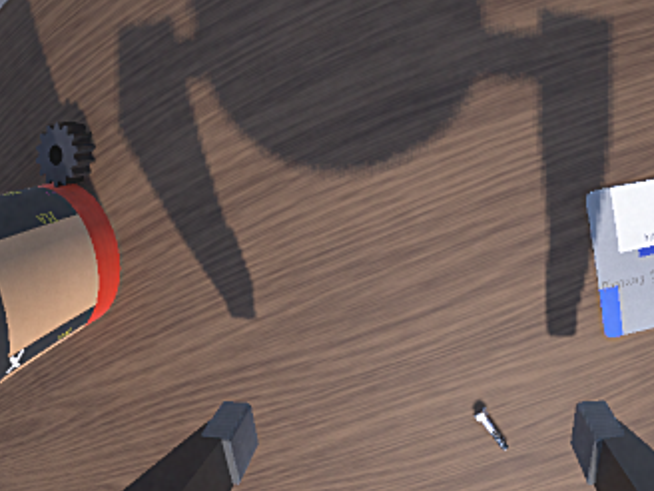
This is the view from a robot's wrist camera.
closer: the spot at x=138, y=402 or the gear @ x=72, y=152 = the gear @ x=72, y=152
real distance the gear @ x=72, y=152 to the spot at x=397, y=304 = 0.138 metres
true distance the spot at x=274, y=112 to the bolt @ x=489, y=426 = 0.137 metres
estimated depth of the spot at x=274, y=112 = 0.167 metres
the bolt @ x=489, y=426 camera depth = 0.170 metres
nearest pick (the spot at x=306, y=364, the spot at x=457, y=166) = the spot at x=457, y=166
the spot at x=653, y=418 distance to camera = 0.157 metres
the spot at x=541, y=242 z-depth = 0.154 metres
